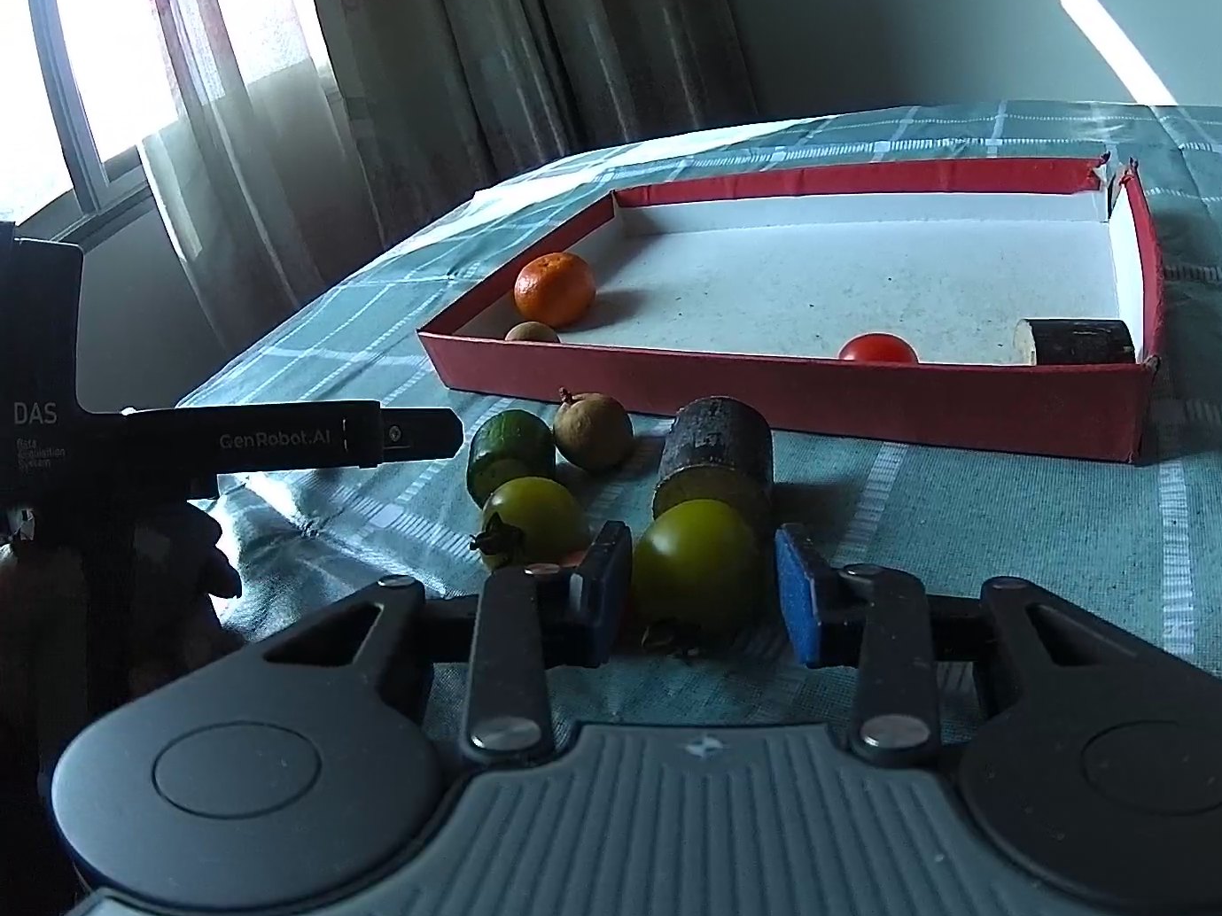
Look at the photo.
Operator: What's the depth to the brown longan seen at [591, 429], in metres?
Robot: 0.231 metres from the camera.
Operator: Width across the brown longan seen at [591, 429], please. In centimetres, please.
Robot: Around 3.1 centimetres across.
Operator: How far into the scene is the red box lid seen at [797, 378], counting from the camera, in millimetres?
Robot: 211 millimetres, roughly.
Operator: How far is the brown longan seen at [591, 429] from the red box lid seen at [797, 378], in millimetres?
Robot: Just about 74 millimetres.
